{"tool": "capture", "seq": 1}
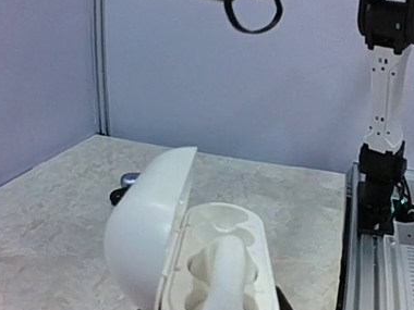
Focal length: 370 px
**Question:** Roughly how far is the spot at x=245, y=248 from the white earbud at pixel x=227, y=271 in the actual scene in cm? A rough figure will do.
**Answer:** 1

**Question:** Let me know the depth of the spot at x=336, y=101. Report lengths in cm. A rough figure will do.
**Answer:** 85

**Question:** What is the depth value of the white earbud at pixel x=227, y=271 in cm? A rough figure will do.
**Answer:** 8

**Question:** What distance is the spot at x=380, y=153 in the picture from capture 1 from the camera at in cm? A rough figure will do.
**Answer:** 60

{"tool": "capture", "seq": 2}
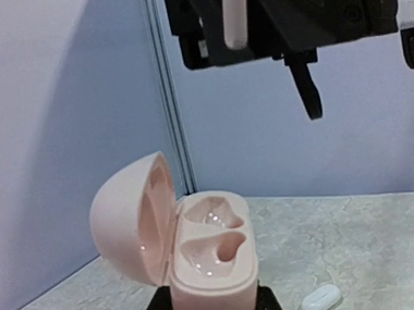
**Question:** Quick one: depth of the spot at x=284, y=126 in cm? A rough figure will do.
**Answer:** 96

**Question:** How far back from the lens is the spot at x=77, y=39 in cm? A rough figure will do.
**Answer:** 82

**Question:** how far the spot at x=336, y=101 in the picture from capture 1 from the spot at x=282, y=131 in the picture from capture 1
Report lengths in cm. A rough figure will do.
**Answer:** 16

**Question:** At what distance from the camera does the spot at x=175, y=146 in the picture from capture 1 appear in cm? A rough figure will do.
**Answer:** 106

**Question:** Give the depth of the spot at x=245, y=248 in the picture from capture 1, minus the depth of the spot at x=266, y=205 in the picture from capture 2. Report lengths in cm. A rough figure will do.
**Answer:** -84

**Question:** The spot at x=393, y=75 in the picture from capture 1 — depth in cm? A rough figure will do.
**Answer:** 50

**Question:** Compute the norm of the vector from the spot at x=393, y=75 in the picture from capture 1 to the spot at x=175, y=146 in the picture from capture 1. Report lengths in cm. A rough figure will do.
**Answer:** 67

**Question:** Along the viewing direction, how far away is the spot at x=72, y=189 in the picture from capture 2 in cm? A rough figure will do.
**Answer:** 81

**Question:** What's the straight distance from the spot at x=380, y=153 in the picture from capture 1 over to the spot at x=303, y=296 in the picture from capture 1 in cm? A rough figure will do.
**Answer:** 28

